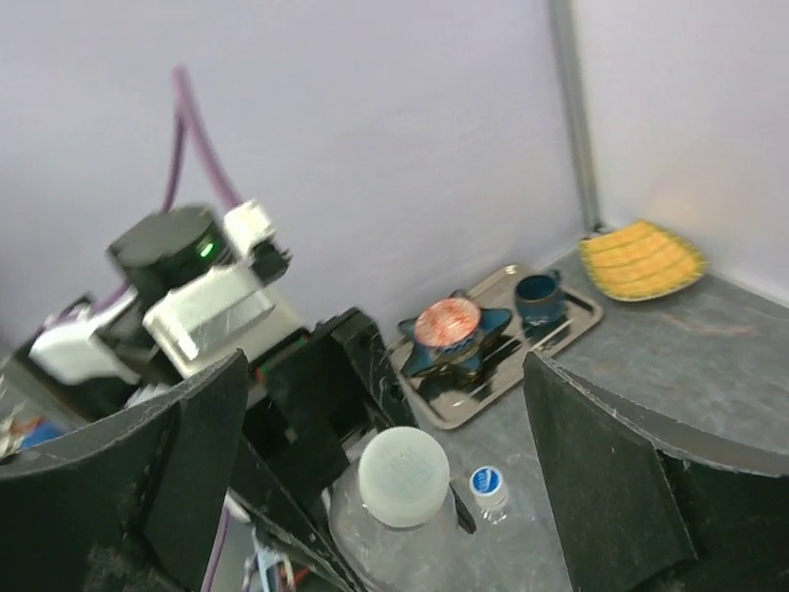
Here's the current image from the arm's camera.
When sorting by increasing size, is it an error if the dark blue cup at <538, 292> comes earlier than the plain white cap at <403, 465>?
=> Yes.
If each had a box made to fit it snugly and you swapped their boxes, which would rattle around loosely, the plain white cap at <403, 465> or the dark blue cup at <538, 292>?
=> The plain white cap.
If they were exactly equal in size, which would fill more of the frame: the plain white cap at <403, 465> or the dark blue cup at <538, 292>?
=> The plain white cap.
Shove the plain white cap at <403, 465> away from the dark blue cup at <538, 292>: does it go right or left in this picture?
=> Left.
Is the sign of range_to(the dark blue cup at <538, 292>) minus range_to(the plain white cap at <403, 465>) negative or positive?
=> Positive.
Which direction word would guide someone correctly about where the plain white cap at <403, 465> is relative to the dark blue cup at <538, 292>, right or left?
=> Left.
